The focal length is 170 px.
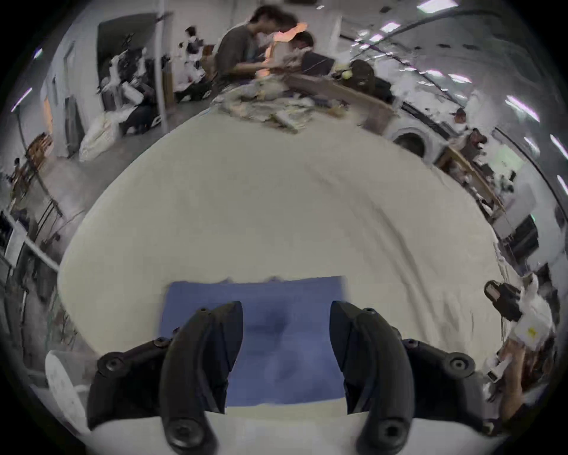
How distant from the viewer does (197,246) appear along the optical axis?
0.723ft

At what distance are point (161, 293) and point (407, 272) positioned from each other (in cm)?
40.7

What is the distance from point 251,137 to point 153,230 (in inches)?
13.30

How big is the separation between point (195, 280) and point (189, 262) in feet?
0.095

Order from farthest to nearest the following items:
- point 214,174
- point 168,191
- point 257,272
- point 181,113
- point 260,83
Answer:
point 181,113 → point 260,83 → point 214,174 → point 168,191 → point 257,272

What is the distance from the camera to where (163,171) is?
0.287 metres

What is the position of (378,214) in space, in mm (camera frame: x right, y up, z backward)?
(209, 31, -334)

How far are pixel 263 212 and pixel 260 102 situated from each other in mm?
519

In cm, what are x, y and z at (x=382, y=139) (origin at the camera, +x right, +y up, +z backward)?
(52.5, 46.9, -71.9)

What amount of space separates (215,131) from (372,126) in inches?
56.06

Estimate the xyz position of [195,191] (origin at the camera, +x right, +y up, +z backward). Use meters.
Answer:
(-0.161, 0.065, -0.273)

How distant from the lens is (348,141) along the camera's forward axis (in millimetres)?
542

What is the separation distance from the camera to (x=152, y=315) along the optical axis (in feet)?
0.491

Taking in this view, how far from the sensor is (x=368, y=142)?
0.602 metres

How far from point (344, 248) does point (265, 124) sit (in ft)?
1.485

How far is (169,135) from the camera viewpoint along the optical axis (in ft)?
1.222

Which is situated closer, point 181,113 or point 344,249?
point 344,249

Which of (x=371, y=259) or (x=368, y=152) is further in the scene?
(x=368, y=152)

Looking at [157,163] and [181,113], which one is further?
[181,113]

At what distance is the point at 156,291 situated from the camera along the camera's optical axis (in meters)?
0.169

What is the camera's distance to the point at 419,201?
1.381ft

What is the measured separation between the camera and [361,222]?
30.8cm

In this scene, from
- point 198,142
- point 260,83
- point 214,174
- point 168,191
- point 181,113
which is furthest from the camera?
point 181,113
